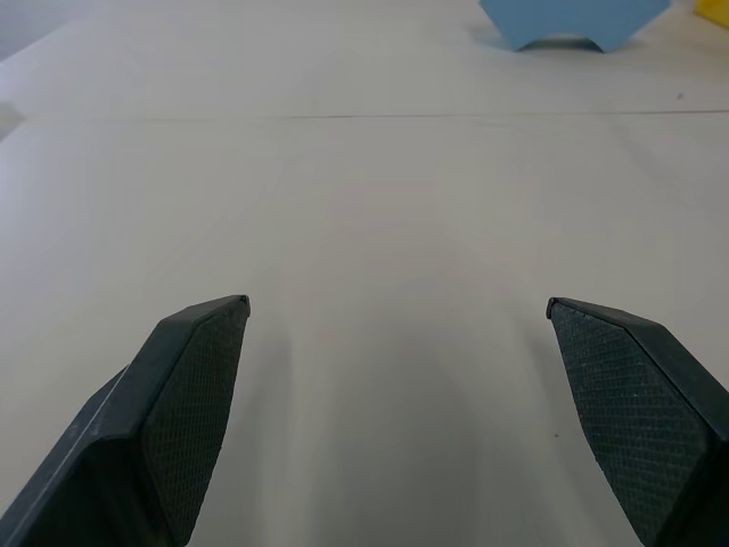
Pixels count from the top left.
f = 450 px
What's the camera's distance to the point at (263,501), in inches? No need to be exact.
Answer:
~4 inches
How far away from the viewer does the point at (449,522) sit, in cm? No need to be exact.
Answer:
~10 centimetres
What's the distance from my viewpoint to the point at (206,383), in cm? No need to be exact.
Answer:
~8 centimetres
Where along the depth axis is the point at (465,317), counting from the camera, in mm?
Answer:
~143 millimetres
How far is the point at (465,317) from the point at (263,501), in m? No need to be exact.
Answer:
~0.08 metres
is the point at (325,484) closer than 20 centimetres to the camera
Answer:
yes
